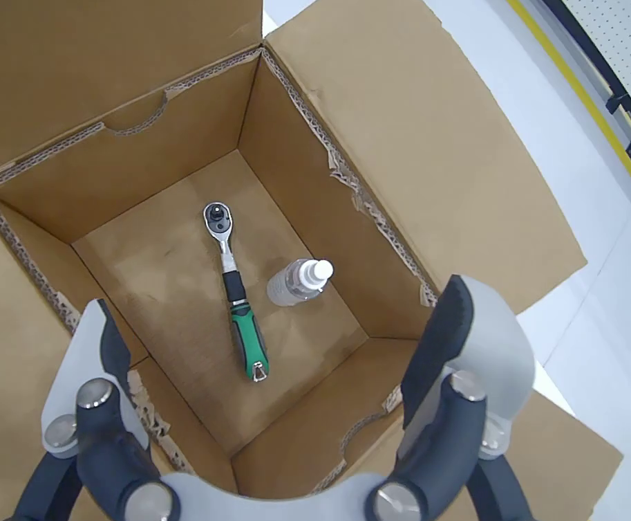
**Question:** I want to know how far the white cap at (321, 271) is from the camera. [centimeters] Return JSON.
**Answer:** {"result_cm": 27.7}

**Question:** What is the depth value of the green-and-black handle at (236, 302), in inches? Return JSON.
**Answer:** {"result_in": 14.1}

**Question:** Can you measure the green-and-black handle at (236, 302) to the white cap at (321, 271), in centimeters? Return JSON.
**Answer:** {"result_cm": 12.8}

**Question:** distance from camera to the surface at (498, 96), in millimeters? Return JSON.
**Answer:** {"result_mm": 1594}

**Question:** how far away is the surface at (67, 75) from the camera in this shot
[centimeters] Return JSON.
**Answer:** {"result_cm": 17.8}

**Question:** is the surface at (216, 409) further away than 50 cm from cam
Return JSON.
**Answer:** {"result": false}

